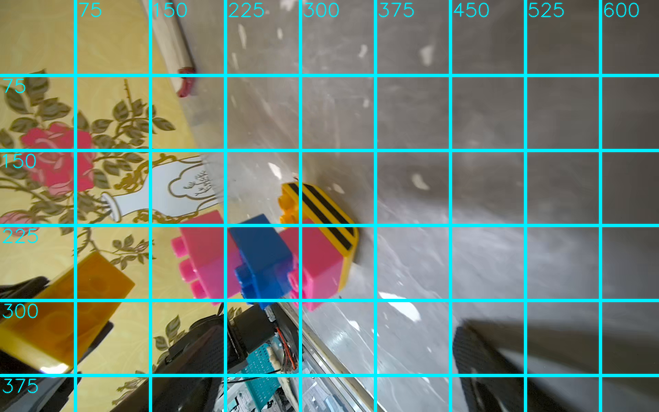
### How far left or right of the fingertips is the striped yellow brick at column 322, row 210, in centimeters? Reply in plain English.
The horizontal offset in the image from the tool tip to the striped yellow brick at column 322, row 210 is 1 cm left.

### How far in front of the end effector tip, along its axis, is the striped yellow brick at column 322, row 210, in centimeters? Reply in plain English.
Only counting the approach direction, the striped yellow brick at column 322, row 210 is forward of the fingertip plane by 5 cm.

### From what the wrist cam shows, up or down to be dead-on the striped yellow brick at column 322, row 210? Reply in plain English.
For the fingers to point right at the striped yellow brick at column 322, row 210, the wrist-cam view says move up.

